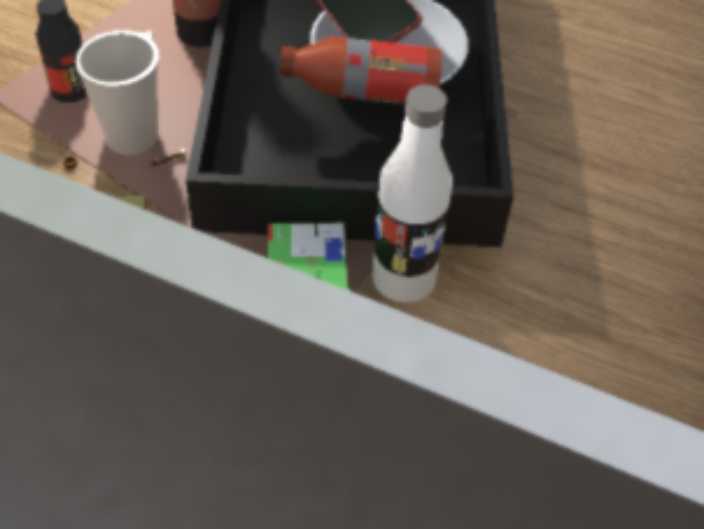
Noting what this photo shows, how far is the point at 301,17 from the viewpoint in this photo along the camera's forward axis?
1.151 metres

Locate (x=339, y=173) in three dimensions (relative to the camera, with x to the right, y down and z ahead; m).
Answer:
(-0.013, -0.093, 1.005)

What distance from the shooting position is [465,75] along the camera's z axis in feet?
3.606

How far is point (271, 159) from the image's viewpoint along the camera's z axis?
1.013 m

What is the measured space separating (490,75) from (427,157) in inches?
10.46

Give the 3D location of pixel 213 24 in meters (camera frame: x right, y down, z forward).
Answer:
(-0.157, -0.272, 1.097)

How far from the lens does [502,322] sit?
2.990 feet

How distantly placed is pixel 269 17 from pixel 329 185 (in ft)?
1.120

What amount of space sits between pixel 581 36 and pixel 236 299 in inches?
37.91

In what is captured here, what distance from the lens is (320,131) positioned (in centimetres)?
103.9

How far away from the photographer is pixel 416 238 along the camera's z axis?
84.1cm

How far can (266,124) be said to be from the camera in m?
1.043

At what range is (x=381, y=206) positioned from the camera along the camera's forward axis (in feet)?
2.748

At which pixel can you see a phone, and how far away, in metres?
(364, 1), 1.061 metres

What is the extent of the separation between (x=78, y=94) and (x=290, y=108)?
23.1cm
